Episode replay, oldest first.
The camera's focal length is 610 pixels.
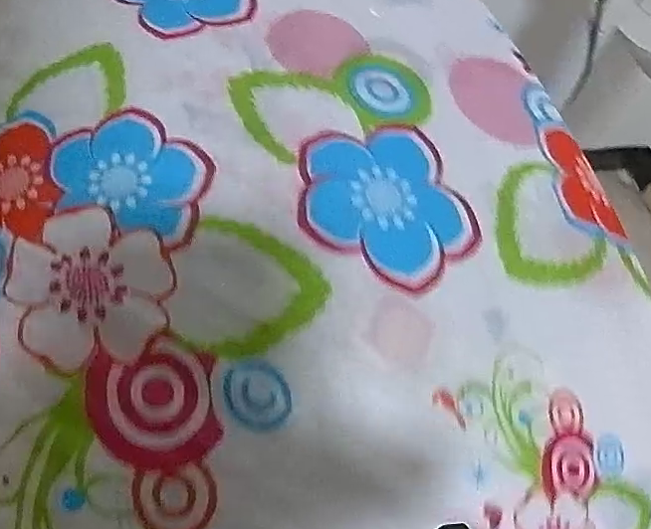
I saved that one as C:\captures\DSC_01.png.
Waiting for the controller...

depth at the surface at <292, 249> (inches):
9.9
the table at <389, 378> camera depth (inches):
9.1
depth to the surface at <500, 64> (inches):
13.1
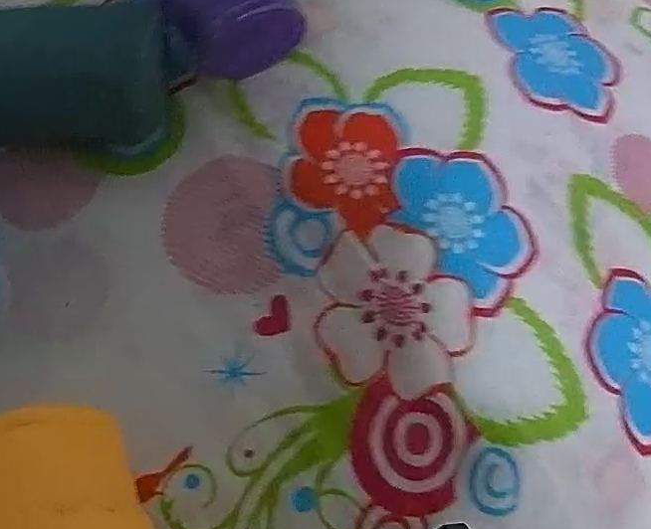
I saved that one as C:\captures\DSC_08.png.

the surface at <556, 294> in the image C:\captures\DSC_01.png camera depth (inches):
10.4
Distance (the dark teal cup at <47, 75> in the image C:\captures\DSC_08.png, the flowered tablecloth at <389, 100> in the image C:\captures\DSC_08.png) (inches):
6.3
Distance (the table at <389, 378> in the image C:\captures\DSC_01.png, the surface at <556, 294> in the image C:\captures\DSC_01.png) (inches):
3.6
